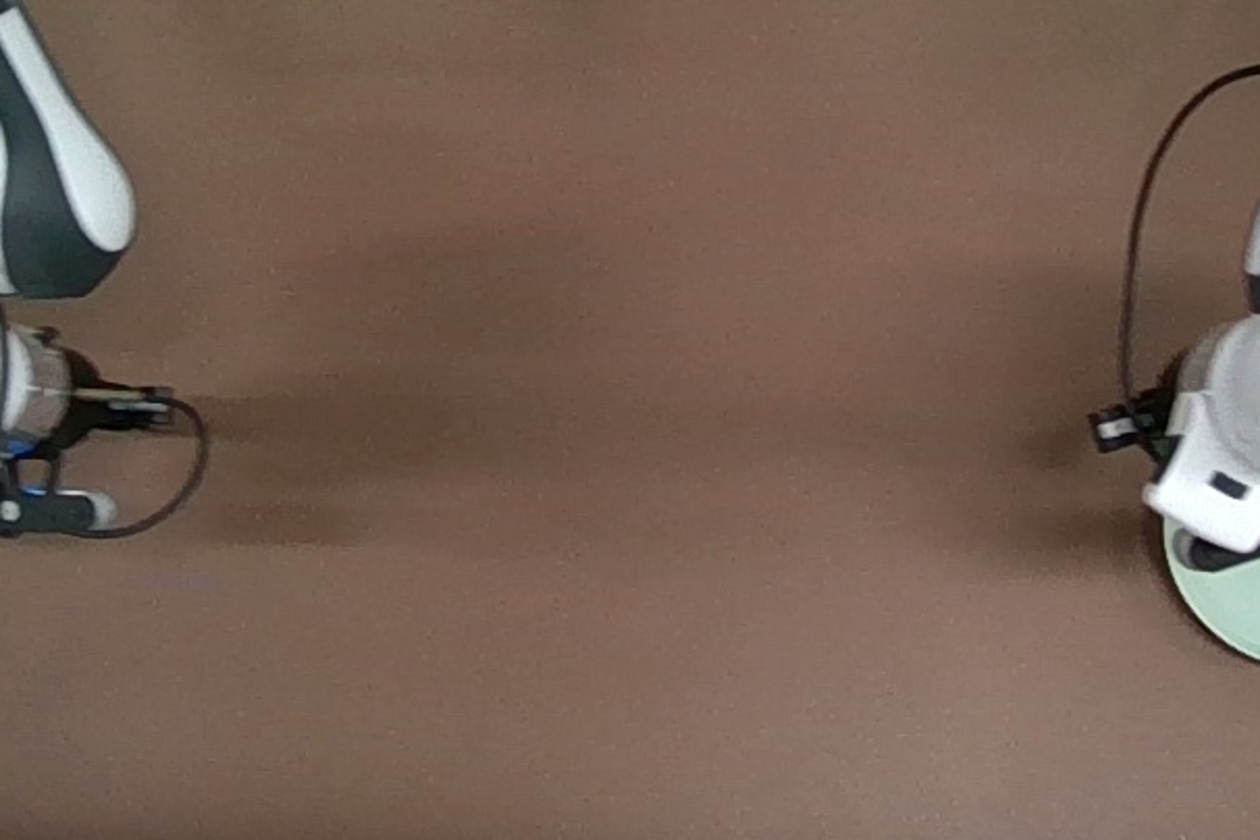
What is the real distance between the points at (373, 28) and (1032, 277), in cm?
62.2
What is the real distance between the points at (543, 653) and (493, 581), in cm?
7.0
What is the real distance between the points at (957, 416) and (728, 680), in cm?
28.3
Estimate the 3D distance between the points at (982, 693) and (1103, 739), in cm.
9.4
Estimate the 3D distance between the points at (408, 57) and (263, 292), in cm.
24.9
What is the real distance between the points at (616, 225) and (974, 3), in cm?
38.9
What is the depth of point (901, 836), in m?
0.998
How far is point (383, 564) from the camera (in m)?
1.064
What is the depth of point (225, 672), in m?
1.036
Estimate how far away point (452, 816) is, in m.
1.000
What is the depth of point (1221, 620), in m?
1.037
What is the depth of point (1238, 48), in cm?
121.1
